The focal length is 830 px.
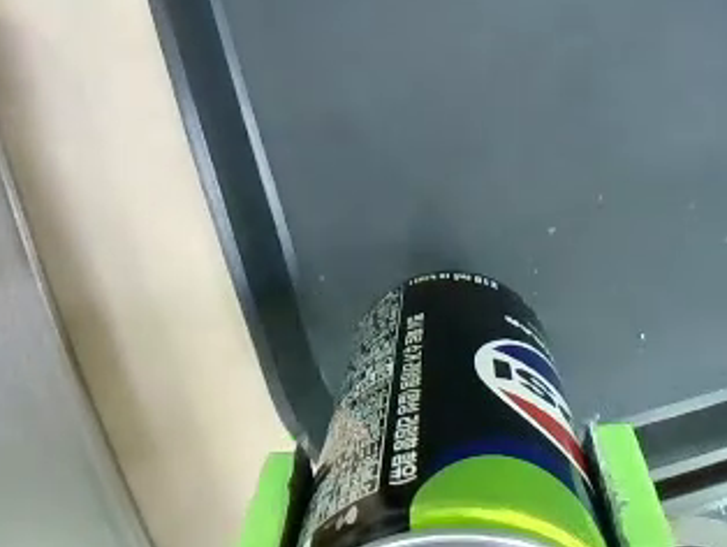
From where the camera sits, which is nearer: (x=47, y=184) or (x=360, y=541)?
(x=360, y=541)

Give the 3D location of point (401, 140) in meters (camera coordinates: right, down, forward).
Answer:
(0.010, -0.037, 0.228)

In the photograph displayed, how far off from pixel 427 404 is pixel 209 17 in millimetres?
137

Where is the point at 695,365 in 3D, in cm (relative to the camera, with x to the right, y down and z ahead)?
(10.3, 2.9, 24.5)

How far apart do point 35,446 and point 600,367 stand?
0.182m

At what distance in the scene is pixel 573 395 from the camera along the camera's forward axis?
24.8cm

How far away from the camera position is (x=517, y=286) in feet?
0.783

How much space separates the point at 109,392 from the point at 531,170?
0.145 metres

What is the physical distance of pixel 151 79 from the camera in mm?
227

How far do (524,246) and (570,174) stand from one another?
0.080 feet

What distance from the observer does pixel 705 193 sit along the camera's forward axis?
230 millimetres

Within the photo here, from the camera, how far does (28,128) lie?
231 mm

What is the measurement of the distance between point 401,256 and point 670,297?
0.082 metres

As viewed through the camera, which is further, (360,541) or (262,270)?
(262,270)

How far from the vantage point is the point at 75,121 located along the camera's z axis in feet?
0.754

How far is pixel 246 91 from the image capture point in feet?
0.735

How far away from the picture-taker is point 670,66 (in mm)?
220

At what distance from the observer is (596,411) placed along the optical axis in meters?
0.250

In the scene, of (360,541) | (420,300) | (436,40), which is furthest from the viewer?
(436,40)

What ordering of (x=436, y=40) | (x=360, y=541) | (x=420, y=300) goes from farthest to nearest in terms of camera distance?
(x=436, y=40)
(x=420, y=300)
(x=360, y=541)

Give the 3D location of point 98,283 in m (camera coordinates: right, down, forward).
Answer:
(-0.080, 0.003, 0.243)
